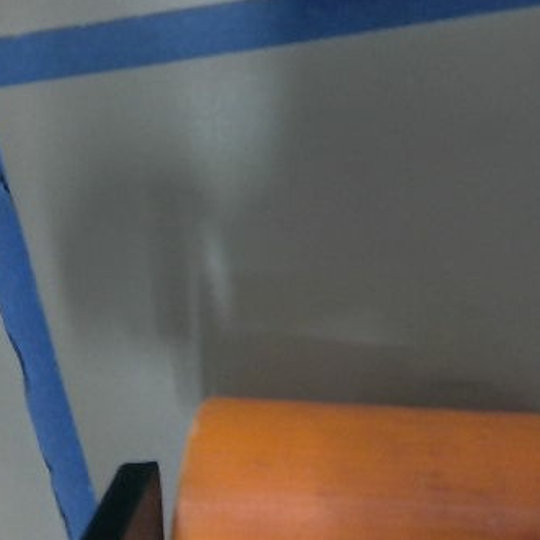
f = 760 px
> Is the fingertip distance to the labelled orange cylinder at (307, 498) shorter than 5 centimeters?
Yes
